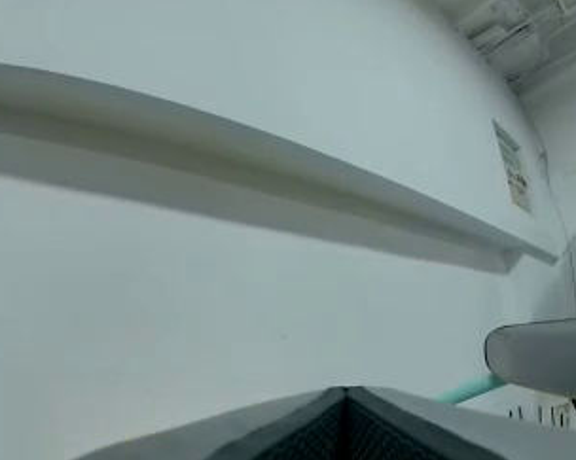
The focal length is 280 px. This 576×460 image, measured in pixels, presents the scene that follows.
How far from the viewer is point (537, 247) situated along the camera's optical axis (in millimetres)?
1241

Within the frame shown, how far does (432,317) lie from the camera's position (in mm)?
917

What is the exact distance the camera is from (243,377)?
59.4 cm

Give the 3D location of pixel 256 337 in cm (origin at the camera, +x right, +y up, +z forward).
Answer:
(-7.6, -24.6, 63.4)

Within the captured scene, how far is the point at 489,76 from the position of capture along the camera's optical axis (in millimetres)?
1663

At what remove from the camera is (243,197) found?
2.336 feet

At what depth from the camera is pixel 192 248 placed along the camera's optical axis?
62.6 cm

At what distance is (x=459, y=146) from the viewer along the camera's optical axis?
103.7 centimetres

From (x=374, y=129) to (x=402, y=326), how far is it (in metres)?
0.62

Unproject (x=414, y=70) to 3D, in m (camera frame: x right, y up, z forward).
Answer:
(0.495, 0.670, 1.029)

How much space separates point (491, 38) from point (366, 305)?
2307mm

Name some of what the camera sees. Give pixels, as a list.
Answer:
- straw (468, 387)

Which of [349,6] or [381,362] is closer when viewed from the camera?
[381,362]

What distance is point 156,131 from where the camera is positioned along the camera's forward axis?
605 mm

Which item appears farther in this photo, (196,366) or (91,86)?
(196,366)

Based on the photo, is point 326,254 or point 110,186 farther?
point 326,254

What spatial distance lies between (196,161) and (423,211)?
0.74 metres

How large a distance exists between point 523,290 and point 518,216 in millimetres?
499
